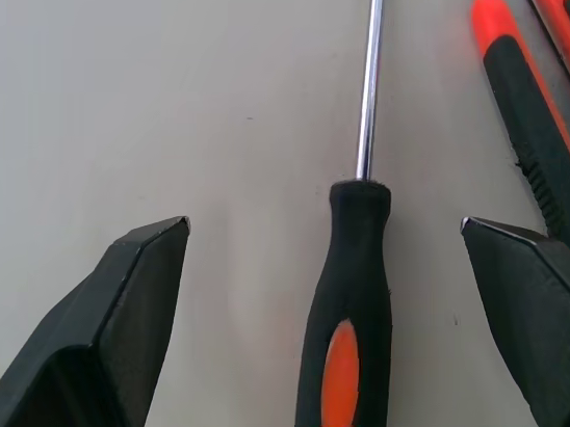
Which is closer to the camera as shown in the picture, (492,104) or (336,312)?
(336,312)

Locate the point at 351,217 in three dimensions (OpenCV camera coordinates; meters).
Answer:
(0.018, 0.001, 0.113)

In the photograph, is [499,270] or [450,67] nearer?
[499,270]

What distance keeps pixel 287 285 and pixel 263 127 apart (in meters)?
0.054

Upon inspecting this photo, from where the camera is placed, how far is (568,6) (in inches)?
5.00

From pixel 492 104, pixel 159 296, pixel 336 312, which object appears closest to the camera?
pixel 159 296

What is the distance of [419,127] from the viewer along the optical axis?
13.0 centimetres

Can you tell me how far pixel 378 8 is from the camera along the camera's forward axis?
142 millimetres

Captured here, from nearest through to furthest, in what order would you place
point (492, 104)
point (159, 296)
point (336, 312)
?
point (159, 296)
point (336, 312)
point (492, 104)

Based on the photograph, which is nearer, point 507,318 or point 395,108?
point 507,318

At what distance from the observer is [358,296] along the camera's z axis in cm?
10.3

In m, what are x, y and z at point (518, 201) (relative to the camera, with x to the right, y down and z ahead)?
(0.068, -0.004, 0.117)

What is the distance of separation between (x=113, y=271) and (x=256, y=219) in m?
0.064

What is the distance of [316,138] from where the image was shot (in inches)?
5.26

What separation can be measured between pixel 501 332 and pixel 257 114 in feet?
0.322

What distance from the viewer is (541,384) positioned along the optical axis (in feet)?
0.226

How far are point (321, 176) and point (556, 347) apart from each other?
8.0 centimetres

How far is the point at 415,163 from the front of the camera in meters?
0.126

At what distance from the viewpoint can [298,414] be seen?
10.3 cm

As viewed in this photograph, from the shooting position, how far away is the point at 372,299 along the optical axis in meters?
0.103

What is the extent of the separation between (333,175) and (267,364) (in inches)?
2.34

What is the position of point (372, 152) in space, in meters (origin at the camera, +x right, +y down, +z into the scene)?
(0.028, -0.020, 0.130)

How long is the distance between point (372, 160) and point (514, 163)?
1.67 inches
